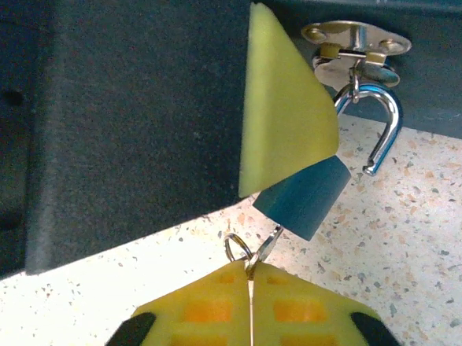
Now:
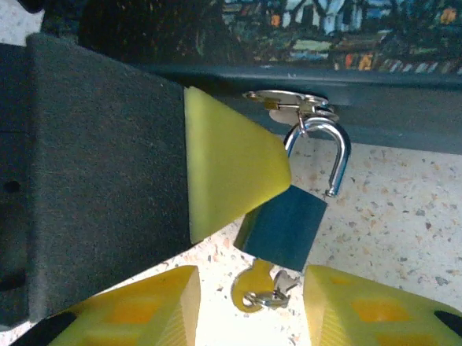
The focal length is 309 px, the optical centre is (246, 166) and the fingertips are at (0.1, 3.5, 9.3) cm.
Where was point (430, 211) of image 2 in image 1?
out of view
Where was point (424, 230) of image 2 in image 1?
out of view
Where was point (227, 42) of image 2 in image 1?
out of view
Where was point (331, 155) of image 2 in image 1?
[372, 130]
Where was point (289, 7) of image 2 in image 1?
out of view
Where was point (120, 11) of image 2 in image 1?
out of view
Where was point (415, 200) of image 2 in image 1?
out of view
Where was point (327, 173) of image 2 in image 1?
[366, 150]
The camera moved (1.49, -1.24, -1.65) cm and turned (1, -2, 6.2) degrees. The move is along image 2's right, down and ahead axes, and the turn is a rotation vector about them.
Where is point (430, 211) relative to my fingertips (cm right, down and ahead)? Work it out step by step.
Match in image 1: out of view, so can't triangulate
Depth ~ 12.2 cm
Right of the camera = (x - centre x) * depth / focal length = (430 - 246) * 12.2 / 309 = 7.3 cm
Down from the camera = (y - centre y) * depth / focal length = (211 - 166) * 12.2 / 309 = 1.8 cm
Offset = (right, down, depth) - fingertips = (7.3, 1.8, 12.2) - (0.1, 3.5, 9.3) = (7.2, -1.7, 2.9) cm
Is that point where the fingertips would close? no
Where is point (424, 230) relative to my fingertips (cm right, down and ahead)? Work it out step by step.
Match in image 1: out of view, so can't triangulate
Depth ~ 12.2 cm
Right of the camera = (x - centre x) * depth / focal length = (424 - 246) * 12.2 / 309 = 7.0 cm
Down from the camera = (y - centre y) * depth / focal length = (230 - 166) * 12.2 / 309 = 2.5 cm
Offset = (right, down, depth) - fingertips = (7.0, 2.5, 12.2) - (0.1, 3.5, 9.3) = (6.9, -1.0, 2.9) cm
Is that point where the fingertips would close? no
